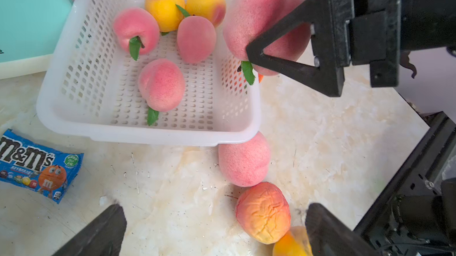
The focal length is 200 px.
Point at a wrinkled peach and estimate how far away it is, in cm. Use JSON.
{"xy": [262, 206], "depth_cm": 25.7}
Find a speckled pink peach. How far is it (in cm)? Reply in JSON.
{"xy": [161, 82], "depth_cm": 27.8}
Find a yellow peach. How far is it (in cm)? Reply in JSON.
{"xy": [206, 4], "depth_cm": 36.5}
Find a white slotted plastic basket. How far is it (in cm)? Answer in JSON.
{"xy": [91, 103], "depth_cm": 28.7}
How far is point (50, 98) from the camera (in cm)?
21.3
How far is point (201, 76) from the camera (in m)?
0.39
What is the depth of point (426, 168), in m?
0.41
